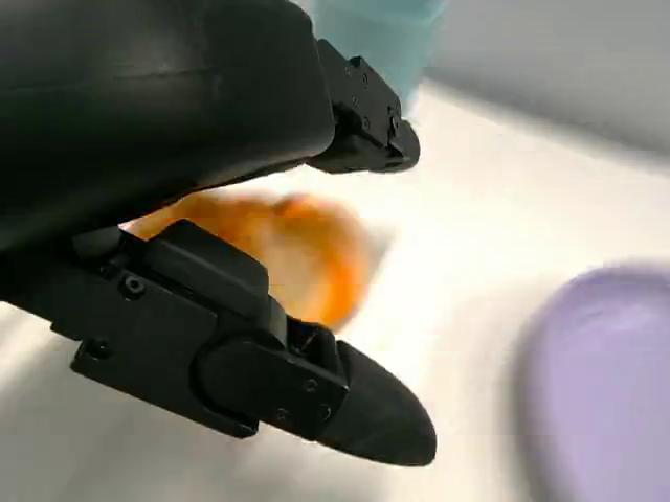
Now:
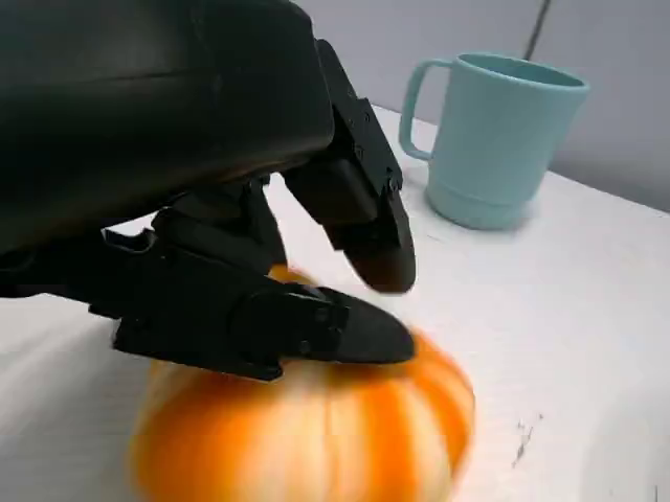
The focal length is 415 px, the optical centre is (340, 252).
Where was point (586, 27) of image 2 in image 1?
out of view
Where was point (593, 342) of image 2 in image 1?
[429, 260]
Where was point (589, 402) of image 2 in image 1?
[420, 309]
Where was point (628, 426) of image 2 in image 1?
[446, 323]
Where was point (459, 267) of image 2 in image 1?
[324, 203]
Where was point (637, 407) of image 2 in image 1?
[454, 308]
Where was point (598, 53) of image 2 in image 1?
out of view
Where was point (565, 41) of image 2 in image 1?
out of view
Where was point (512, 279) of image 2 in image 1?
[370, 211]
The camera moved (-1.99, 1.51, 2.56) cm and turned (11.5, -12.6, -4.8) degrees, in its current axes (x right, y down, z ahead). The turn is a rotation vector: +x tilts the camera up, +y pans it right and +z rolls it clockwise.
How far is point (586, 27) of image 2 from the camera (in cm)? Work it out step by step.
Same point in image 1: out of view, so can't triangulate
Depth by eye ≈ 35.8 cm
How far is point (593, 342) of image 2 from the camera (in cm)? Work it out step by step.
Same point in image 1: (429, 260)
Lens distortion: small
With the camera's turn undone = (429, 260) rotated by (-11.5, 12.6, 4.8) degrees = (530, 361)
Shift in x = 530 − 593 = -63 px
Pixels from centre = 530 − 340 = 190 px
Depth = (focal length × move right − pixels from centre × move ahead) / shift = (415 × (-1.99) − 190 × 2.56) / (-63) = (-825.85 − 486.4) / (-63) = -1312.25 / (-63) = 20.8 cm
